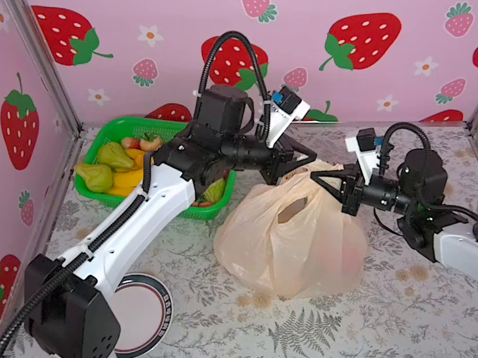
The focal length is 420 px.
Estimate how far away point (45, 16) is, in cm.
100.6
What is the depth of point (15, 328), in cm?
38.9
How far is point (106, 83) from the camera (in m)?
1.156
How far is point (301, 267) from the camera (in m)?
0.819
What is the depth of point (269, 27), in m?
1.030
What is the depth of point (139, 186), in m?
0.538
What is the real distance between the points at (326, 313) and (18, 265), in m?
0.718
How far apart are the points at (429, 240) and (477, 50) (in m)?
0.679
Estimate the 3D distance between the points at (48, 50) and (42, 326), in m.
0.812
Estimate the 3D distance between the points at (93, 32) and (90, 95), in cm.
20.6
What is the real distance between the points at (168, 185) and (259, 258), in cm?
34.5
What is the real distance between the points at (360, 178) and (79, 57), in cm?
79.9
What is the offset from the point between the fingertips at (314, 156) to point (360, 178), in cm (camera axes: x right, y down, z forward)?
7.9, 3.7, -0.2
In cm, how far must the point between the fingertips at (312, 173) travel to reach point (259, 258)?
19.5
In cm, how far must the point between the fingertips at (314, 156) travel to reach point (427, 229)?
21.6
